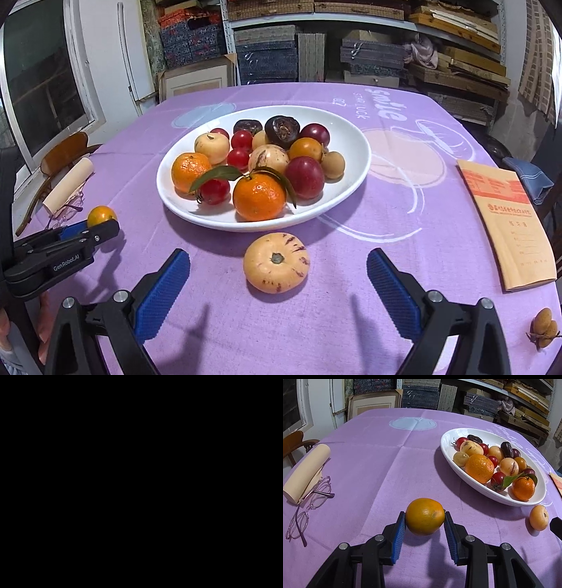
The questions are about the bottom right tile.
**Question:** Which one is more in the foreground, the round yellow-orange citrus fruit at pixel column 425, row 516 or the purple-clothed counter at pixel column 376, row 467?
(1) the purple-clothed counter (2) the round yellow-orange citrus fruit
**Answer:** 2

**Question:** Quick check: the round yellow-orange citrus fruit at pixel column 425, row 516 wider than 8 cm?
(1) No (2) Yes
**Answer:** 1

**Question:** The purple-clothed counter at pixel column 376, row 467 to the round yellow-orange citrus fruit at pixel column 425, row 516, how far?
(1) 15.3 cm (2) 7.8 cm
**Answer:** 1

